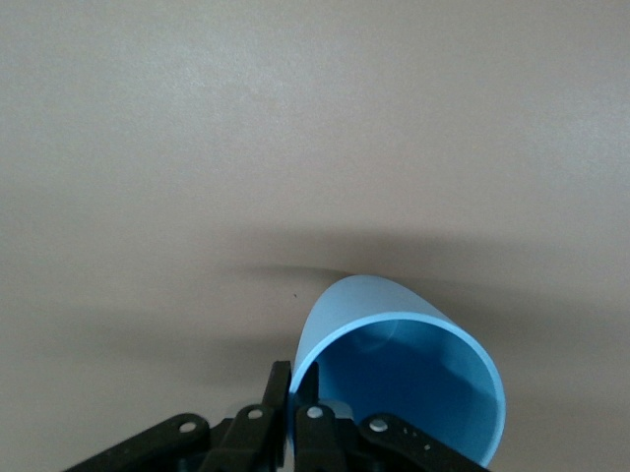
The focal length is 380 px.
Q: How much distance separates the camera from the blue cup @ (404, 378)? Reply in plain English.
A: From the lens, the blue cup @ (404, 378) is about 21.1 cm away.
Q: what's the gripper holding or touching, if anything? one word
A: Cup
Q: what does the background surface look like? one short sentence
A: It's a plain, smooth greyish-beige surface with some soft shadows.
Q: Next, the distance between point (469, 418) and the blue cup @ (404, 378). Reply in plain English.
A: A straight line from point (469, 418) to the blue cup @ (404, 378) would be 5.9 cm long.
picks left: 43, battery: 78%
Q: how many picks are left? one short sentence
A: There are 43 picks left.
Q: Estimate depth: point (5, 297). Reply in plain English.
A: From where the picture was taken, point (5, 297) is about 24.6 cm away.
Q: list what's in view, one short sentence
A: A light blue cup and black gripper fingers are in view over a plain surface.
